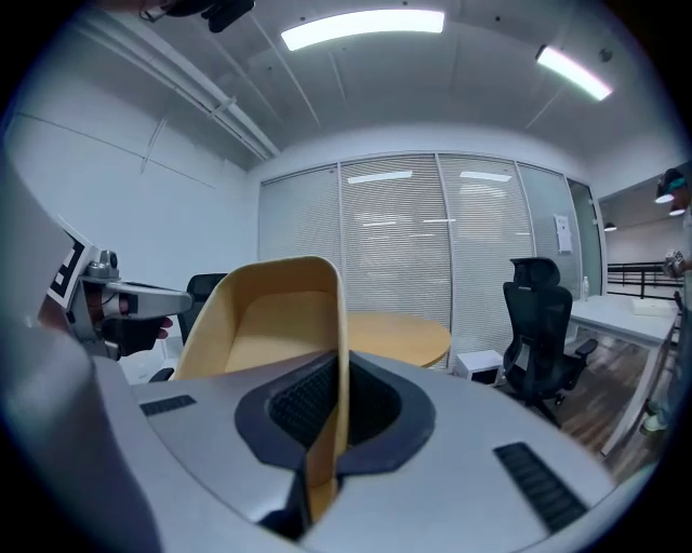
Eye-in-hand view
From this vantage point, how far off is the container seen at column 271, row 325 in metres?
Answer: 0.15 metres
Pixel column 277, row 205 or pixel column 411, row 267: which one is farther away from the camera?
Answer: pixel column 277, row 205
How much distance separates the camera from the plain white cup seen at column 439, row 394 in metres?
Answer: no plain white cup visible
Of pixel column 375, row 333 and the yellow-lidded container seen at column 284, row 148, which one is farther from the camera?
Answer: no yellow-lidded container in this image
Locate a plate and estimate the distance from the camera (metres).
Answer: not visible
